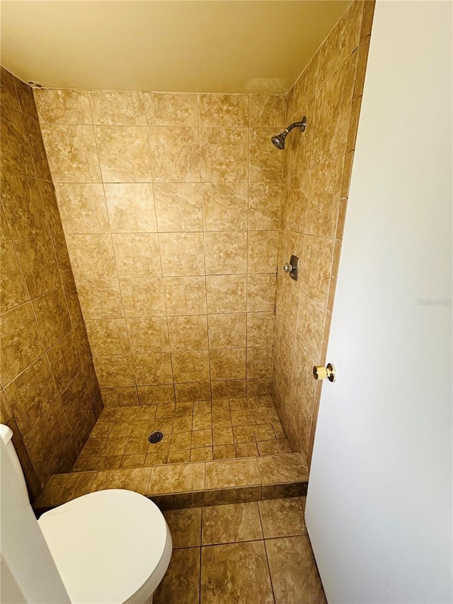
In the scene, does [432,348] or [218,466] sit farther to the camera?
[218,466]

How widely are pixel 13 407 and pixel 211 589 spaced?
3.91 feet

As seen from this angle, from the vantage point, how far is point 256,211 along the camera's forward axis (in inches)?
61.7

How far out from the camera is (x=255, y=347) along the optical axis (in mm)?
1893

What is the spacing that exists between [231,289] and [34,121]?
1474 millimetres

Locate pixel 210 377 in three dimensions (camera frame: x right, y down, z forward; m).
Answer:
(-0.13, 0.62, 1.95)

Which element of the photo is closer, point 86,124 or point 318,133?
point 318,133

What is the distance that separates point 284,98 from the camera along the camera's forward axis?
138 centimetres

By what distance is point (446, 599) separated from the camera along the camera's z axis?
402 millimetres

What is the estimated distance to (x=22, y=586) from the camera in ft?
0.94

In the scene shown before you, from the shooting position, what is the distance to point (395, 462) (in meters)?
0.50

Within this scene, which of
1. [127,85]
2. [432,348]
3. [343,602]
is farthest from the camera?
[127,85]

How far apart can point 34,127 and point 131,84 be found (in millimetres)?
581

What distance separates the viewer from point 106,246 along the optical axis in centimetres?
156

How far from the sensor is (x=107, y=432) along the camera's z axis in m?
1.75

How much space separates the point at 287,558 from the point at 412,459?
1111mm

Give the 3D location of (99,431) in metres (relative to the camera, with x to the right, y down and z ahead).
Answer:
(-0.94, 0.96, 1.75)

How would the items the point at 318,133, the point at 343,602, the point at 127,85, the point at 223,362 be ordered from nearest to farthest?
the point at 343,602 < the point at 318,133 < the point at 127,85 < the point at 223,362

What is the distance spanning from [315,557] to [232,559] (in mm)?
381

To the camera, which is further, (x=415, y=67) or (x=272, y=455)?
(x=272, y=455)

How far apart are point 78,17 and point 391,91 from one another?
1105 millimetres

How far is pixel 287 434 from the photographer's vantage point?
164cm

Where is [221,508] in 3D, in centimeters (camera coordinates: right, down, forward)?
(-3, 114, 130)
